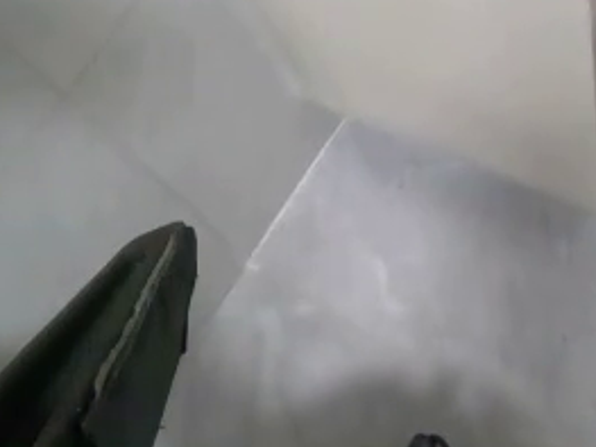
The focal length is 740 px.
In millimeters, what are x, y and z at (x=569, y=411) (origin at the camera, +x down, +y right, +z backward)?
(216, 311, -805)

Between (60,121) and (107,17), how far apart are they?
10.5 cm

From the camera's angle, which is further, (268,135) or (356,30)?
(268,135)

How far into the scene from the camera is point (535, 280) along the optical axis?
0.883 meters

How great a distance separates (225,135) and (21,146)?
242 millimetres

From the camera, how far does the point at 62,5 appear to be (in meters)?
0.697

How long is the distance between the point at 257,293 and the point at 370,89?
0.363 metres

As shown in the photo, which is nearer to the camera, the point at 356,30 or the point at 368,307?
the point at 356,30

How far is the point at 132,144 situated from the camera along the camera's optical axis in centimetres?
81.1

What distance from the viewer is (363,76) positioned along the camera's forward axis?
78.2 centimetres

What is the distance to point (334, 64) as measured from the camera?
810 millimetres

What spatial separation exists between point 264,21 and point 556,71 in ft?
1.204

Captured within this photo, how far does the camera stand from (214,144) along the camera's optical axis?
2.935 ft

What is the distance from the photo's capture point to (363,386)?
0.932 m

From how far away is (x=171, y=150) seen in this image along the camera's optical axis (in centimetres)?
85.2

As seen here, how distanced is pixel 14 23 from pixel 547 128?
0.455 m

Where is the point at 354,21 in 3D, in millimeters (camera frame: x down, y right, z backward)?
(-184, 55, -697)

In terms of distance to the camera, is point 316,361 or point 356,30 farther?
point 316,361

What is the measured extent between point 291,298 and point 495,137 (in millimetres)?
411

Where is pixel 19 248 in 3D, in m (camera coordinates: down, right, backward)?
(0.026, -0.260, -0.771)

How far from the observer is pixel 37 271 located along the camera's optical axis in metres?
0.797
